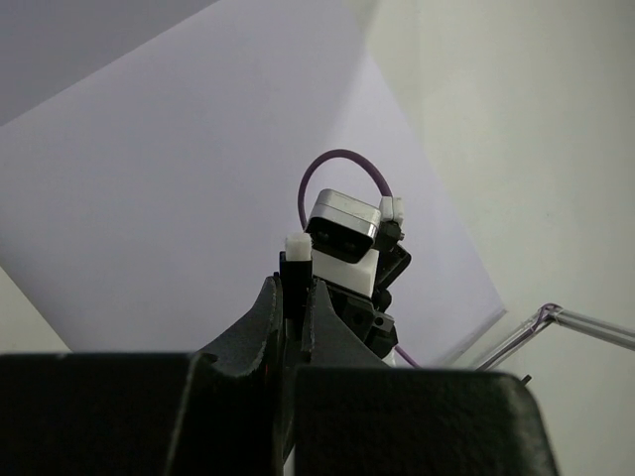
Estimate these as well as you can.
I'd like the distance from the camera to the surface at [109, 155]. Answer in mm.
About 782 millimetres.
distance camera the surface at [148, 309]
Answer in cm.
That's 81.8 centimetres.
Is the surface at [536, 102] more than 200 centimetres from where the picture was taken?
no
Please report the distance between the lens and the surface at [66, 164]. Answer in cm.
Maybe 76.5 centimetres.
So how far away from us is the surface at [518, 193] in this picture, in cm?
That's 107.8 centimetres.
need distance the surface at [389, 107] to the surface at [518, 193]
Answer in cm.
Estimated: 46.1 centimetres.
